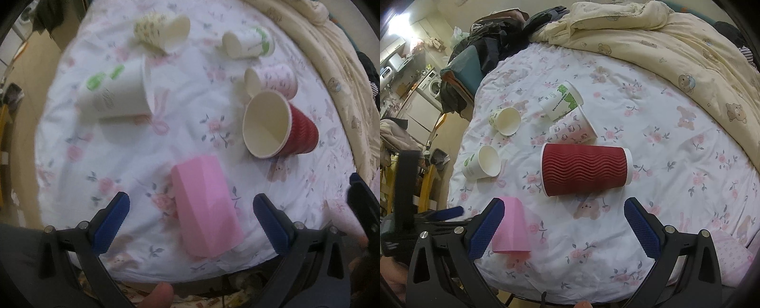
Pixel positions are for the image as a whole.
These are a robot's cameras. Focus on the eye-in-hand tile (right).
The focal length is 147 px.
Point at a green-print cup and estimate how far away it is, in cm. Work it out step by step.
Location: (562, 103)
Edges: (543, 111), (577, 90)
Apparent span = sqrt((577 - 543)**2 + (111 - 90)**2) = 40 px
Real span ~ 8.2 cm
Depth = focal length * real span / apparent span = 147 * 8.2 / 40 = 30.1 cm
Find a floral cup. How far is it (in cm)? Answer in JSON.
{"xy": [574, 129], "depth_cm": 23.9}
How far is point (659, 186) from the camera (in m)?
0.20
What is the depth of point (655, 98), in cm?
26.9
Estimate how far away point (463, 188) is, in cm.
29.3
